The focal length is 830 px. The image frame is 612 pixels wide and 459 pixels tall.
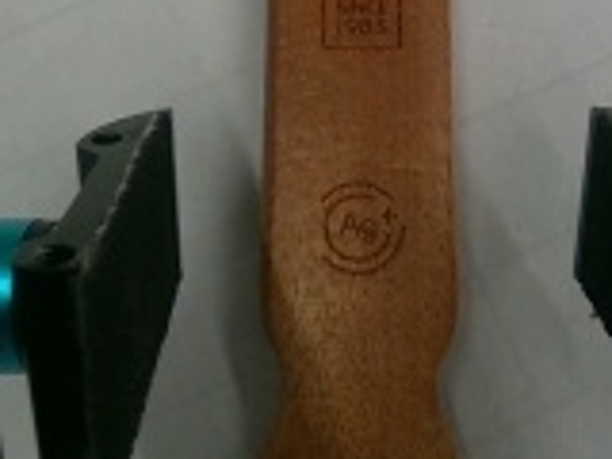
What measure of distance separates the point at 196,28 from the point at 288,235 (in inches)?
1.39

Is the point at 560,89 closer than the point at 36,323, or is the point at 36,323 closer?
the point at 36,323

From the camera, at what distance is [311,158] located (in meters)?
0.106

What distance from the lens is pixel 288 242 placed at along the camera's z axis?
0.105 m

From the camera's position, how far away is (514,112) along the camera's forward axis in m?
0.115

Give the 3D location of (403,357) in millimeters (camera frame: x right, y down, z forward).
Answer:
(12, 15, 103)

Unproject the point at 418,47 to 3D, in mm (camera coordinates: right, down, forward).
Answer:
(15, -24, 108)

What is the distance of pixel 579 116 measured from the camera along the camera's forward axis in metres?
0.115

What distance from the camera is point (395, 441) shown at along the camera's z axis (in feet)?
0.334

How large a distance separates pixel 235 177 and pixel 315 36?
0.023m

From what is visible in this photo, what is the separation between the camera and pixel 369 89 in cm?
10.7

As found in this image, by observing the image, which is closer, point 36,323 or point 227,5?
point 36,323

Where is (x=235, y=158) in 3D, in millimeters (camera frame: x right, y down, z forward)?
(-10, -10, 116)

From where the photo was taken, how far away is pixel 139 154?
3.23 inches

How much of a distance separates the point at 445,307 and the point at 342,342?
1.3 cm

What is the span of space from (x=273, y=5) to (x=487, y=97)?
32 mm

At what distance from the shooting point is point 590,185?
3.53 inches

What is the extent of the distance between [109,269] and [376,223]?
4.4 centimetres

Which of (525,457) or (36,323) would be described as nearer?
(36,323)

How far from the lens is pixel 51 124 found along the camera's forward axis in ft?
0.384
